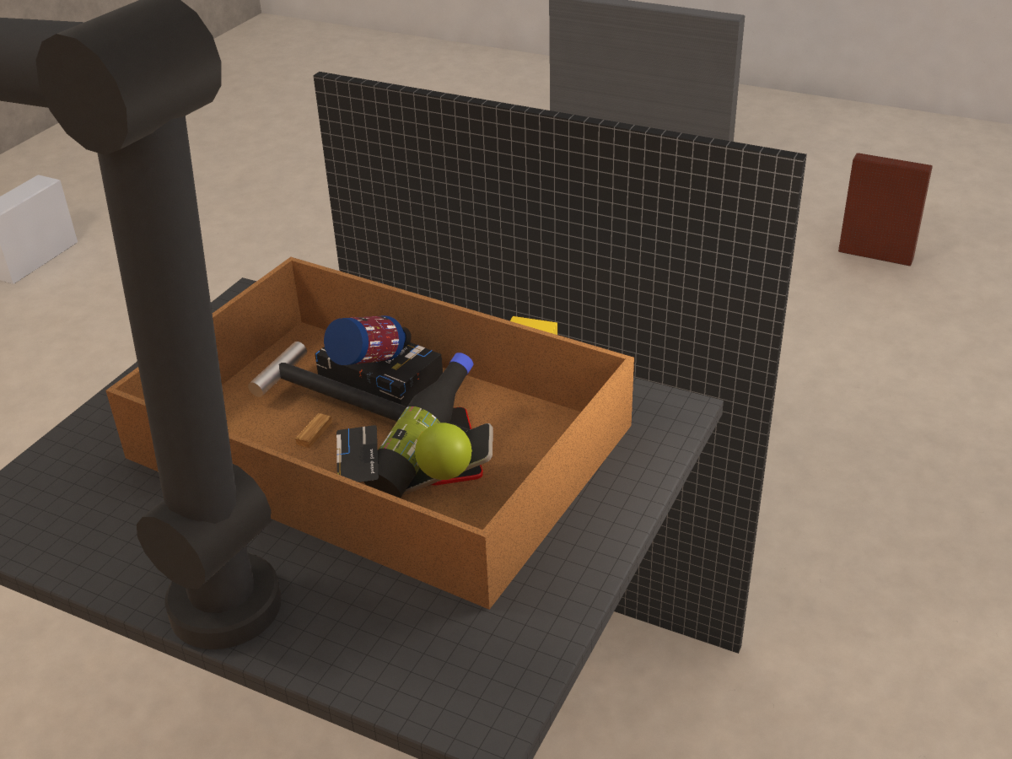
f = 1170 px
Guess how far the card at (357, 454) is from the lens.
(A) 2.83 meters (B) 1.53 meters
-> B
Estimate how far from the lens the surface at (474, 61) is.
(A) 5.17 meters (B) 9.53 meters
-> A
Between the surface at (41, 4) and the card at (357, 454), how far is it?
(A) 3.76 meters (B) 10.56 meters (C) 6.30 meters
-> A
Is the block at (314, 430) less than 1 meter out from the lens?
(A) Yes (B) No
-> B
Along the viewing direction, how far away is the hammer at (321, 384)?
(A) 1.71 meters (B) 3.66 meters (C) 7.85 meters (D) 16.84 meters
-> A
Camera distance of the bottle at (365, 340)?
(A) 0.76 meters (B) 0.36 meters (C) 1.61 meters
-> C
